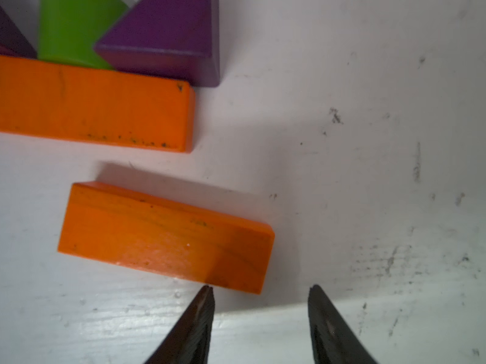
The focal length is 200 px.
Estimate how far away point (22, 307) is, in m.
0.097
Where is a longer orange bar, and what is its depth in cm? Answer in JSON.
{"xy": [78, 100], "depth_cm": 8.3}
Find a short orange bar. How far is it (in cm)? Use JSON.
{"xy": [163, 234], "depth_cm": 8.8}
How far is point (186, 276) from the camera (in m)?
0.090
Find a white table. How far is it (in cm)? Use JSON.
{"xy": [382, 158], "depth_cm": 11.4}
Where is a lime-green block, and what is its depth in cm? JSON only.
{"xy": [72, 31], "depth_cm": 8.3}
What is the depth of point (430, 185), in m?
0.118
